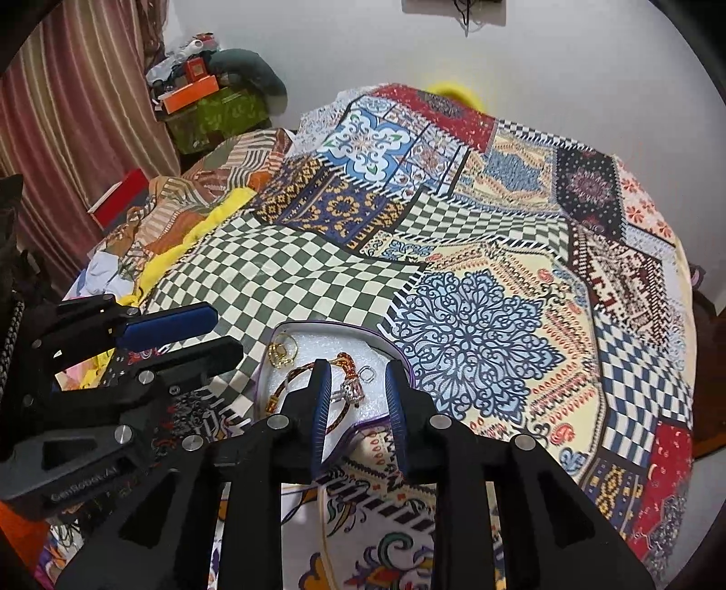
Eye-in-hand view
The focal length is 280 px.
### How far is the point at (520, 326) from me, looking through this camera?
A: 0.051m
B: 0.096m
C: 0.346m
D: 0.183m
D: 0.183m

### Looking at this photo, what's the depth of the point at (479, 93)?
A: 0.409m
B: 0.095m
C: 0.197m
D: 0.848m
D: 0.848m

### Compared with the point at (219, 194), is the point at (326, 263) closer to the camera?
A: No
B: Yes
B: Yes

### What is the Euclidean distance between the point at (520, 326) and the point at (212, 419)?
A: 0.358m
B: 0.248m
B: 0.248m

### Need depth of the point at (496, 135) from the camera.
A: 0.208m
B: 0.450m
B: 0.450m

